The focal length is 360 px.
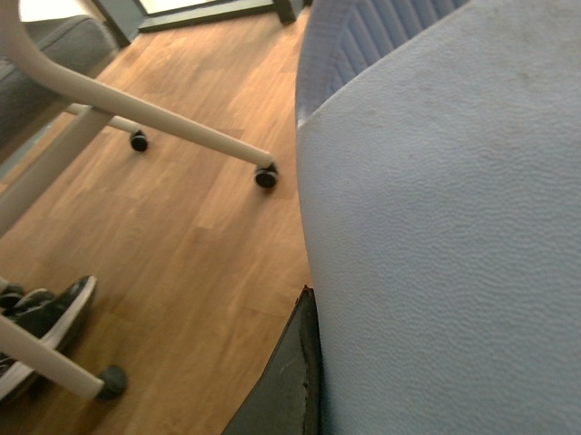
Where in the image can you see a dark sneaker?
(50, 314)

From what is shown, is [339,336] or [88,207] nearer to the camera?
[339,336]

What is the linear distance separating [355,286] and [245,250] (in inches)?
26.13

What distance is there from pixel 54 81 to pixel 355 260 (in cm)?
45.8

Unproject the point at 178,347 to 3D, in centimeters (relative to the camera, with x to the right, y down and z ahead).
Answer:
(-20.3, 22.8, 65.6)

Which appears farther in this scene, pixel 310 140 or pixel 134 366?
pixel 134 366

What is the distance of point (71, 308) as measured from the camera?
700mm

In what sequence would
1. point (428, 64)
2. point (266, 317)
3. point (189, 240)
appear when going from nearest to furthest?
point (428, 64) < point (266, 317) < point (189, 240)

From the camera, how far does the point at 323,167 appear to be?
0.072 m

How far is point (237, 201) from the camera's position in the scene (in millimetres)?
805

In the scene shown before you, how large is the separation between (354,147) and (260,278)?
62.0 cm

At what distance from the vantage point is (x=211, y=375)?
603 mm

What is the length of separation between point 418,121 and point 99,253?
37.73 inches

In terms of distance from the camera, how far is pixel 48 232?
39.58 inches

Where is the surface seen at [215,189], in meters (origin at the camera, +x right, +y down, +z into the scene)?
(-0.175, -0.077, 0.854)

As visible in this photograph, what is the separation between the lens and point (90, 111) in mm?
455

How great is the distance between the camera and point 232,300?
2.189 feet

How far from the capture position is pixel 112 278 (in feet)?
2.684
